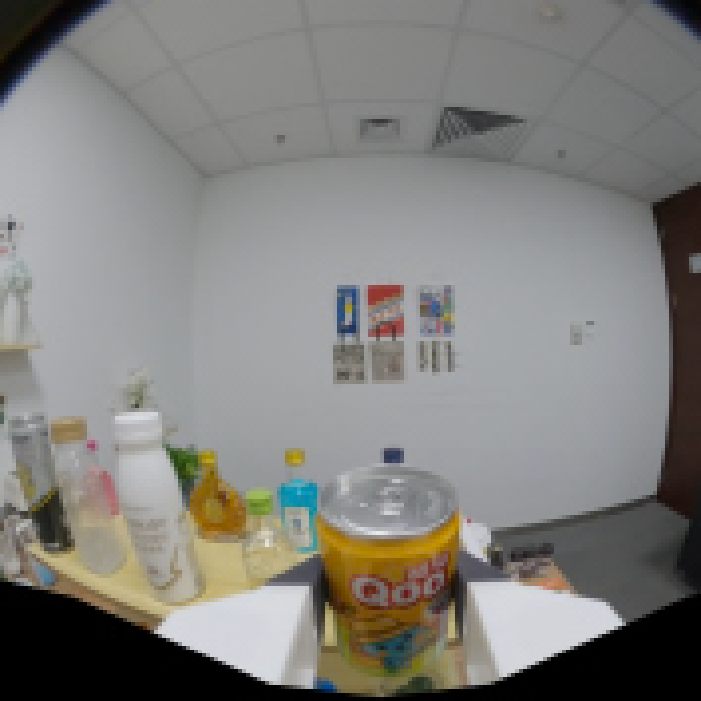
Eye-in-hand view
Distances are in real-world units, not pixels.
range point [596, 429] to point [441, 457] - 1.1 meters
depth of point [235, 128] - 1.6 meters
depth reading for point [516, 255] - 2.0 meters
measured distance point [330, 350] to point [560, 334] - 1.5 meters
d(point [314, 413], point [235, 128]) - 1.8 meters
